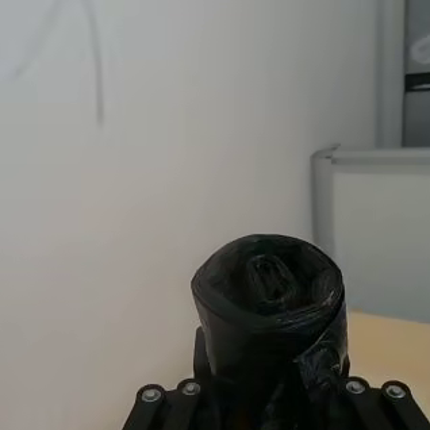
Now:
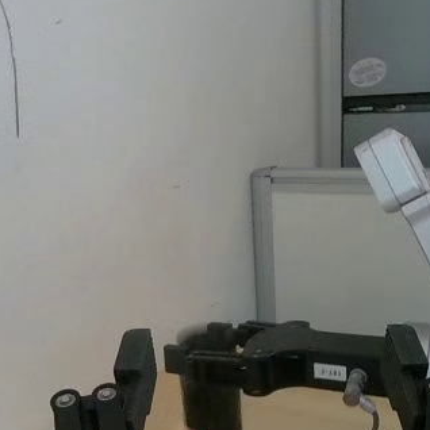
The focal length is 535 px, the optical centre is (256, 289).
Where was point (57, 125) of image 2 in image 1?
[135, 110]
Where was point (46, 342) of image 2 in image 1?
[124, 315]
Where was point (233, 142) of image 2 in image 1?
[296, 123]
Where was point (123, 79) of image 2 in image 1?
[195, 64]
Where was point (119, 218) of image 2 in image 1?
[190, 198]
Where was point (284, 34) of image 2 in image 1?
[348, 12]
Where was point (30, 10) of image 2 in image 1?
[112, 2]
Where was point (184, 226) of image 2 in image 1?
[249, 206]
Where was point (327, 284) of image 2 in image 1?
[388, 264]
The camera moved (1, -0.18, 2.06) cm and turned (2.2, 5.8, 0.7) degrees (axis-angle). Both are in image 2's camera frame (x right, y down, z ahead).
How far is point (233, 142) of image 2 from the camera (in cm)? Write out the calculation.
Match in image 1: (296, 123)
Lens distortion: small
With the camera's turn undone = (296, 123) rotated by (-2.2, -5.8, -0.7) degrees = (240, 145)
Parallax in x = 240 - 233 = 7 px, too small to triangulate
Estimated depth ≈ 72.1 cm
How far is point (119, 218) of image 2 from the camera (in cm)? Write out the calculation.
Match in image 1: (190, 198)
Lens distortion: small
With the camera's turn undone = (190, 198) rotated by (-2.2, -5.8, -0.7) degrees = (134, 219)
Parallax in x = 134 - 119 = 15 px
Pixels from centre = 134 - 256 = -122 px
Depth = (focal length · move right - pixels from centre · move ahead) / parallax = (535 · 1 - (-122) · 2.06) / 15 = (535 - (-251.32)) / 15 = 786.32 / 15 = 52.4 cm
